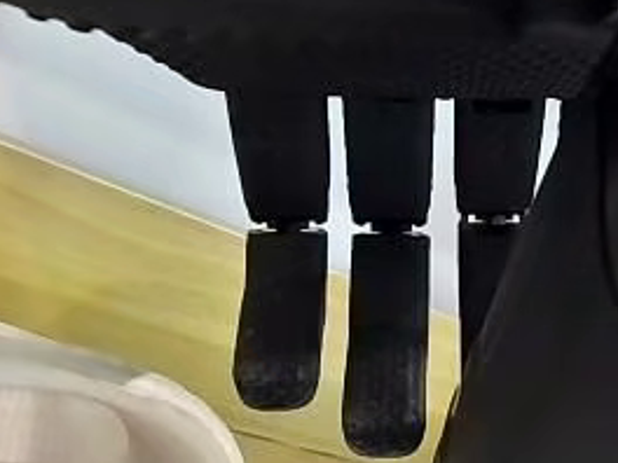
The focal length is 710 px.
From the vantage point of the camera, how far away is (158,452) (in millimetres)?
156

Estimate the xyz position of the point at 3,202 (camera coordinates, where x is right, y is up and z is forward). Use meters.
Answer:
(-0.102, 0.010, 0.273)

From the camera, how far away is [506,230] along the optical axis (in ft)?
0.444

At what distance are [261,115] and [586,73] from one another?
77mm

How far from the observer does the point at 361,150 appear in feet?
0.445

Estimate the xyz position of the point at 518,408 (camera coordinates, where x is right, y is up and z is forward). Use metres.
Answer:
(0.019, -0.016, 0.063)

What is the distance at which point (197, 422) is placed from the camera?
0.132 metres

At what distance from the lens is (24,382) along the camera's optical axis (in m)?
0.114

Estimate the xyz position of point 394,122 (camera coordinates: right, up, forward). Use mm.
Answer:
(16, 20, 132)

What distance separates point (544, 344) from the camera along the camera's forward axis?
59 mm

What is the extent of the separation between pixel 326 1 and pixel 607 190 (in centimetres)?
2.7

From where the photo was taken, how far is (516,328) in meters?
0.062

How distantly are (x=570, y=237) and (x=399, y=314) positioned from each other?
8.1 centimetres

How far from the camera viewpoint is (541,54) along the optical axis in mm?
62

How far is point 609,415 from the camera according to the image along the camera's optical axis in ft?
0.184
